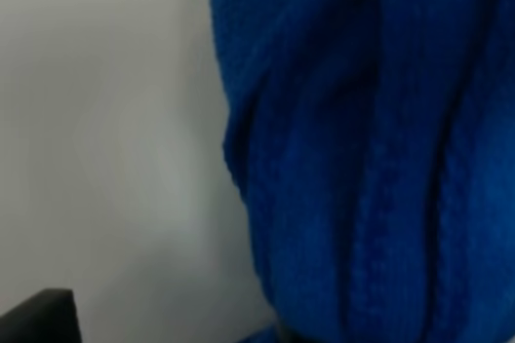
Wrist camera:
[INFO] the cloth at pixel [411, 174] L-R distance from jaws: 0.4 inches to the right
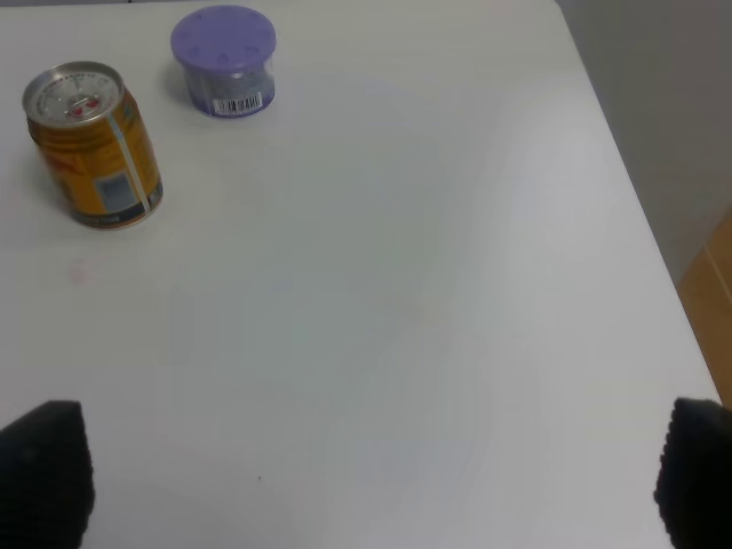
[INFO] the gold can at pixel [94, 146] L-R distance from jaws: 6.5 inches to the left
